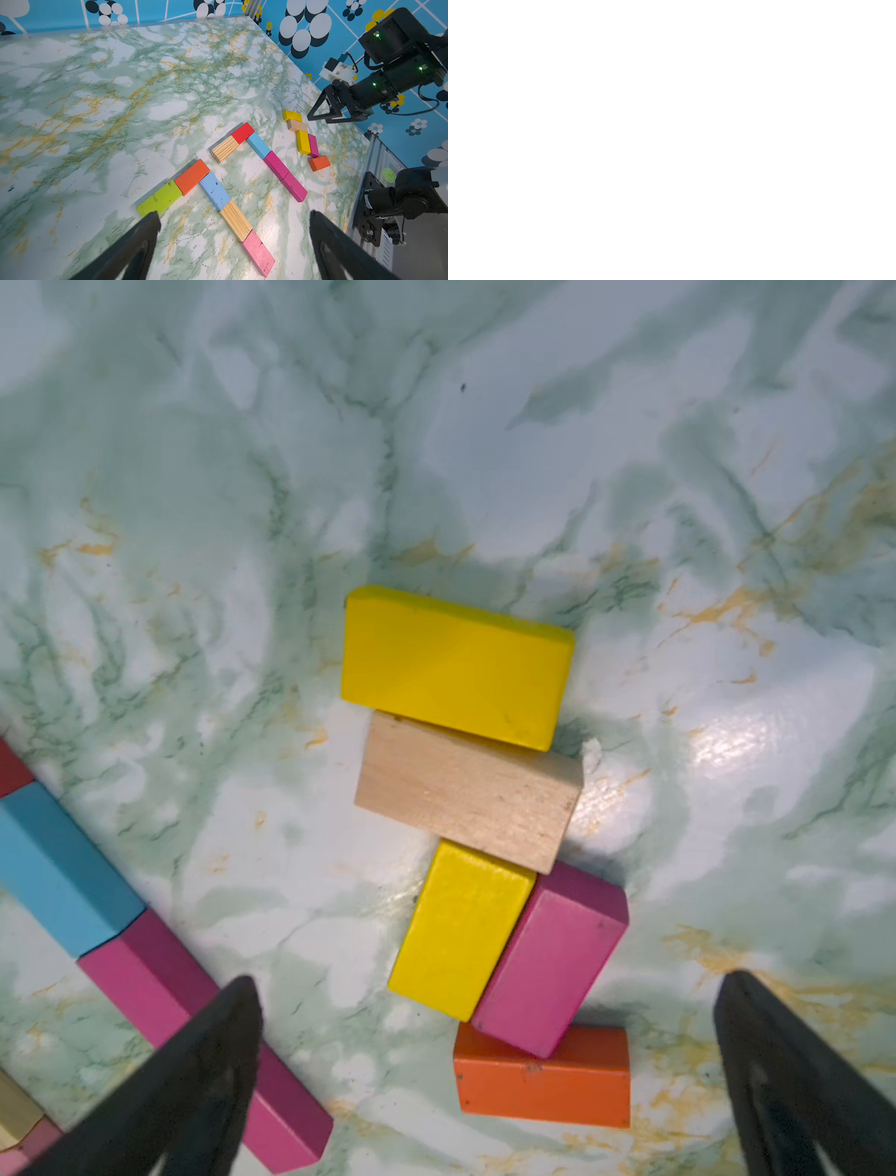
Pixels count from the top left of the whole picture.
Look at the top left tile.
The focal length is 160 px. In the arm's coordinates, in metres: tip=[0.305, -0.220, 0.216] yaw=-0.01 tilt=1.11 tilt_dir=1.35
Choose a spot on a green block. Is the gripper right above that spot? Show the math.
Green block: at (158, 198)
Where the gripper would land: (183, 235)
Gap right in the image: about -0.047 m
Gap up in the image: about 0.045 m
Image right, in the arm's axes = (cos(yaw), sin(yaw)) = (cos(-0.01), sin(-0.01)) = (1.000, -0.010)
Image up, in the arm's axes = (-sin(yaw), cos(yaw)) = (0.010, 1.000)
Move = gap right * image right + gap up * image up = -0.047 * (1.000, -0.010) + 0.045 * (0.010, 1.000) = (-0.047, 0.045) m
Goal = tip + move = (0.305, -0.220) + (-0.047, 0.045) = (0.258, -0.175) m
Distance to move = sqrt((-0.047)^2 + 0.045^2) = 0.065 m
Lined up (within 0.02 m)? 0.065 >= 0.02, so no
